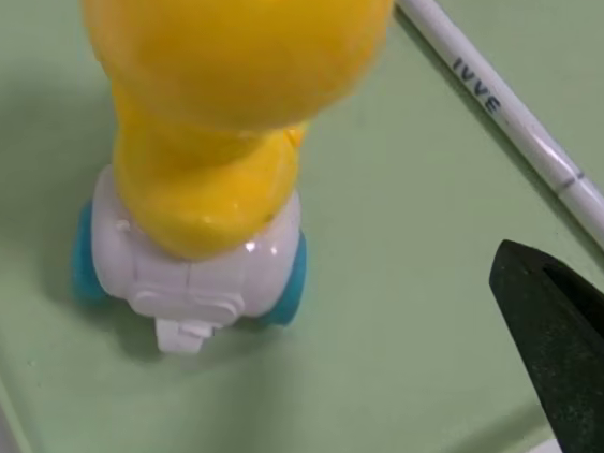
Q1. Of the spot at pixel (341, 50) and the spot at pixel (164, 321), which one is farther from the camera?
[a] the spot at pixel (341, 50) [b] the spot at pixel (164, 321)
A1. [b] the spot at pixel (164, 321)

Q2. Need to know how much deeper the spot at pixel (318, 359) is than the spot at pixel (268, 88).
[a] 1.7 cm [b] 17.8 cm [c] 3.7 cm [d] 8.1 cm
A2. [d] 8.1 cm

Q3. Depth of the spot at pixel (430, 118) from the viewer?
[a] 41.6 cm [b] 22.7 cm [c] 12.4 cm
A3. [b] 22.7 cm

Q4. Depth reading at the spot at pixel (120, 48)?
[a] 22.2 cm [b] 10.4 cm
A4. [b] 10.4 cm

